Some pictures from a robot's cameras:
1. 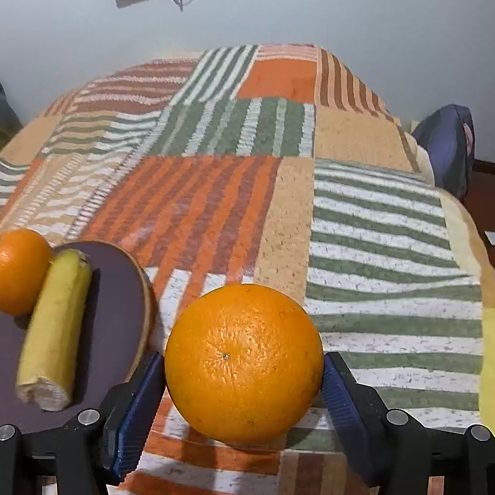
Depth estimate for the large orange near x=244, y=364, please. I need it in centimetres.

9.7

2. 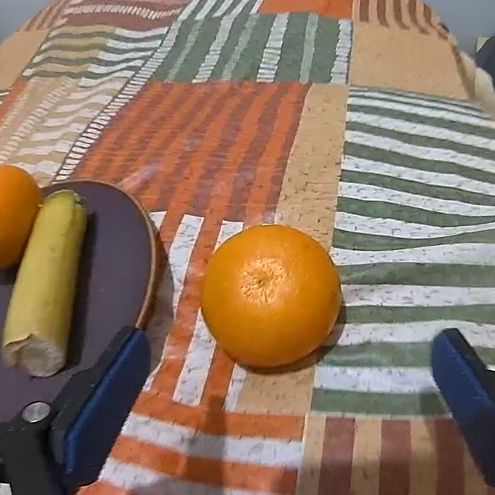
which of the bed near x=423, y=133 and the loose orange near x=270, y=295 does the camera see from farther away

bed

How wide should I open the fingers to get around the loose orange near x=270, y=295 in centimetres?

6.1

